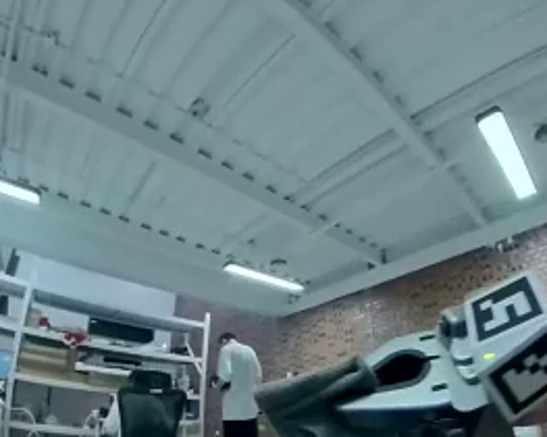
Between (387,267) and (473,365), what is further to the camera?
(387,267)

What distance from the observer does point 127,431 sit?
196.5cm

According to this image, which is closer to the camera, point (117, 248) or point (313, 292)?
point (117, 248)

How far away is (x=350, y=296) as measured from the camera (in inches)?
167.40

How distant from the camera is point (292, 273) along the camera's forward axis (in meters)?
4.872

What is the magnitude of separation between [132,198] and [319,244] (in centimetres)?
229.7

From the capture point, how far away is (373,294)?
155.58 inches

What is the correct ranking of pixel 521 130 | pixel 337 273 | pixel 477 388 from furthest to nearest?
pixel 337 273 > pixel 521 130 > pixel 477 388

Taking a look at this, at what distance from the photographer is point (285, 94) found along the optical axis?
2383mm

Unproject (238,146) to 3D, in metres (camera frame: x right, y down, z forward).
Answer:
(-0.316, -0.629, 2.880)

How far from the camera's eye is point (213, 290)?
15.654 feet

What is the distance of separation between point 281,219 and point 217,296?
1845 millimetres

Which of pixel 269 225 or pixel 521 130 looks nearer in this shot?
pixel 521 130

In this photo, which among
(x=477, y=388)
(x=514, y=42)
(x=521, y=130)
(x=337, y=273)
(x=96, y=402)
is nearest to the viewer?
(x=477, y=388)

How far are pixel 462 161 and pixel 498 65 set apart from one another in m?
1.026

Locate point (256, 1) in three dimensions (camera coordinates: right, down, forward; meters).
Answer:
(-0.147, -1.208, 1.691)

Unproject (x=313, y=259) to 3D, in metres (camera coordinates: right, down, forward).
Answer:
(0.554, 0.577, 4.509)

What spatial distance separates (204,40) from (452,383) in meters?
2.376

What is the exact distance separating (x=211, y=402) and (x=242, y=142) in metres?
2.997

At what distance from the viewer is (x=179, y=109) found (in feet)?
8.452

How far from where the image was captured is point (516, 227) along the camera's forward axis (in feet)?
9.122

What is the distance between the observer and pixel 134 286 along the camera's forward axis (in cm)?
469.4

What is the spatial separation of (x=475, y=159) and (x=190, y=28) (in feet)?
8.390
